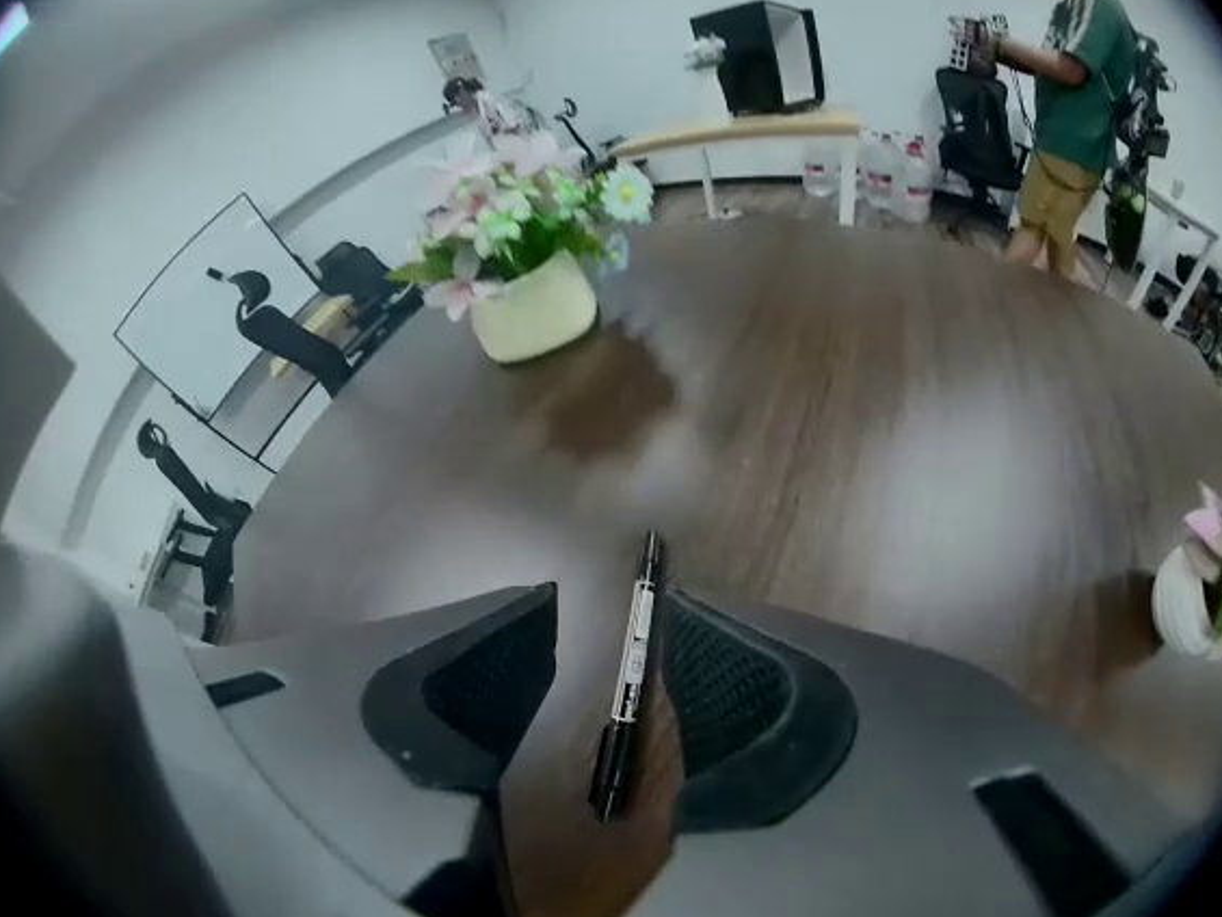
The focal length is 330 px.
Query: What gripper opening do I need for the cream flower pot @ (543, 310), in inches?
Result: 2.9
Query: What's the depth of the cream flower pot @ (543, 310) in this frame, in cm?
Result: 28.2
